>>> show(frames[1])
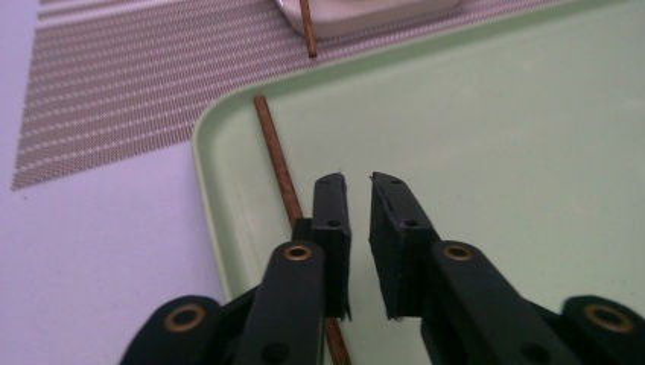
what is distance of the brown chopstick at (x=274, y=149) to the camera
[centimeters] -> Roughly 16.3 cm.
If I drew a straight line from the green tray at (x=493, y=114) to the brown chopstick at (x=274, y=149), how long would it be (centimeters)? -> Roughly 12.1 cm.
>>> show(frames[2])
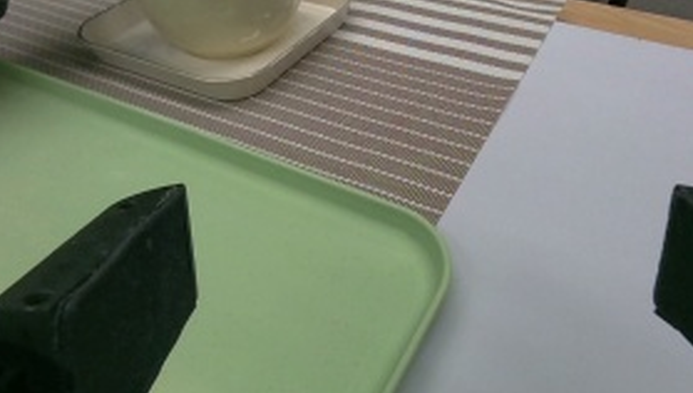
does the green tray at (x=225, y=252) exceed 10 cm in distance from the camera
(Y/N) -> Y.
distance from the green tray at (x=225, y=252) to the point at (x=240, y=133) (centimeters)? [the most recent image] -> Roughly 8.9 cm.
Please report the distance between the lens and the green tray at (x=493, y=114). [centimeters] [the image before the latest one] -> Roughly 18.1 cm.
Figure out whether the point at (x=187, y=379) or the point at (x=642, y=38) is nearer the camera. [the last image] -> The point at (x=187, y=379).
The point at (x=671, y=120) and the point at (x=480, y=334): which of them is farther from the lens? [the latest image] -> The point at (x=671, y=120).
